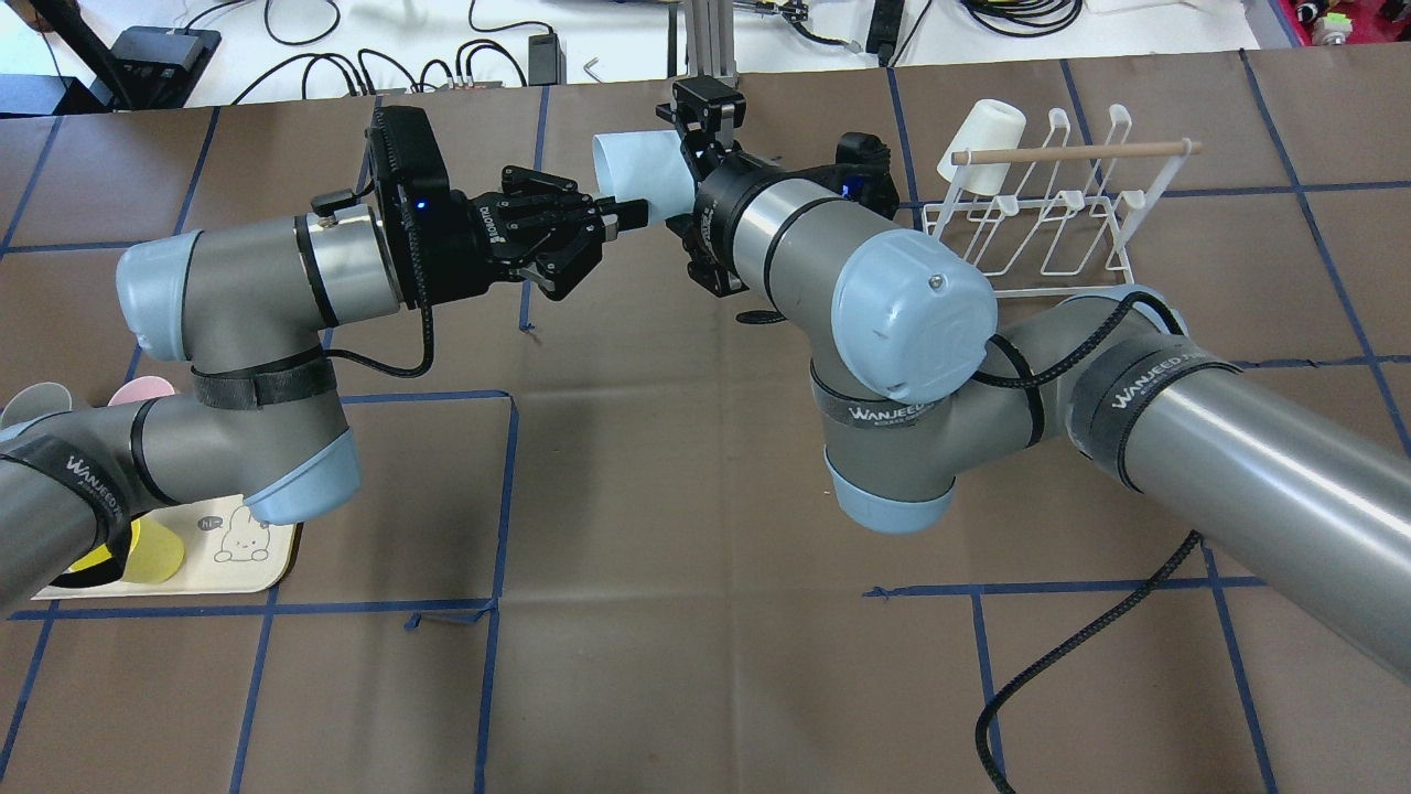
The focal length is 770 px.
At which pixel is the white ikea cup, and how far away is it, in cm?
(991, 125), 81.9 cm
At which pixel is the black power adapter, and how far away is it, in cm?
(546, 58), 120.9 cm
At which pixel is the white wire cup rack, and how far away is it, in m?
(1067, 221), 0.950 m
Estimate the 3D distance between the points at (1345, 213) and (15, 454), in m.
1.301
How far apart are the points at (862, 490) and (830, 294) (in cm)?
13.4
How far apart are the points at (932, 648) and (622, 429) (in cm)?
39.7
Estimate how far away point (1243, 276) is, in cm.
90.6
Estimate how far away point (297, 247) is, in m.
0.476
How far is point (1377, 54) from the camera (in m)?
1.036
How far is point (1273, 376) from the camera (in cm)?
85.6
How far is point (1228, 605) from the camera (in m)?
0.758
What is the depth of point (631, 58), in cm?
121.7
